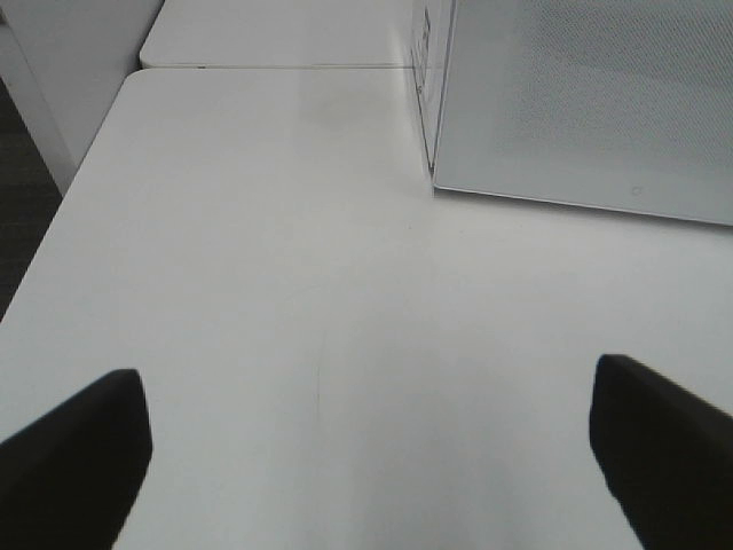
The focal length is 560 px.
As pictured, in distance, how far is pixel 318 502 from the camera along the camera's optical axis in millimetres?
360

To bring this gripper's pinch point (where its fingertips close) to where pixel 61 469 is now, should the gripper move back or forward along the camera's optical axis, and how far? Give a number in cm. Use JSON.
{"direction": "back", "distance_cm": 3.1}

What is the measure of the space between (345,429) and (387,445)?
0.03 meters

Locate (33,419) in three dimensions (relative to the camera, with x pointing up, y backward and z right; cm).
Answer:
(-11.8, -39.5, -22.9)

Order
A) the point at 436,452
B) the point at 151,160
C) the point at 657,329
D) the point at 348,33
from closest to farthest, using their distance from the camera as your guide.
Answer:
the point at 436,452 → the point at 657,329 → the point at 151,160 → the point at 348,33

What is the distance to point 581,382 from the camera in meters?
0.42

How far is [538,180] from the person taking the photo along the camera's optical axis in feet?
1.75

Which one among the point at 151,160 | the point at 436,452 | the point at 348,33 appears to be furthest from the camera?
the point at 348,33

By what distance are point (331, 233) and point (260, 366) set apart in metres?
0.15

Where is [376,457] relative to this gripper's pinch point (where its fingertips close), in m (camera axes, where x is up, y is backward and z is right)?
(-0.107, -0.258, 0.008)

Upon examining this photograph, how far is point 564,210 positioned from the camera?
1.790ft

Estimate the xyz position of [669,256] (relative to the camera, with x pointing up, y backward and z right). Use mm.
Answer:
(-5, -507, 271)

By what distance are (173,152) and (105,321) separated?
219 millimetres

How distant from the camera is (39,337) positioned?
443 millimetres

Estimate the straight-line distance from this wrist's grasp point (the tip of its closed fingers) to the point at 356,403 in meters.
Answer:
0.30

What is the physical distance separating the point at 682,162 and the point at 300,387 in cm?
37.3

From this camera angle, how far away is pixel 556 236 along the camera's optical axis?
522mm

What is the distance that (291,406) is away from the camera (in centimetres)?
40.5

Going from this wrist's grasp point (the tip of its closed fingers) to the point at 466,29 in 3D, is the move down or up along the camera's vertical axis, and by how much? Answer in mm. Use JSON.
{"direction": "up", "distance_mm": 197}

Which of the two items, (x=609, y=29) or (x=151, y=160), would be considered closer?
(x=609, y=29)

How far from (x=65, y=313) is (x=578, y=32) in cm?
45.2

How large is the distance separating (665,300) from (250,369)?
34.2 cm

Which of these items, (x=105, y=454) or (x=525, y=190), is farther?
(x=525, y=190)

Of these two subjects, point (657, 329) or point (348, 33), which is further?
point (348, 33)

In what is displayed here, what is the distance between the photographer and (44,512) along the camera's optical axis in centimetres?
8.5

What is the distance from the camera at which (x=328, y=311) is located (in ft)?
1.52

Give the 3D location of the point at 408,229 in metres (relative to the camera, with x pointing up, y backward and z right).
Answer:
(0.019, -0.528, 0.041)
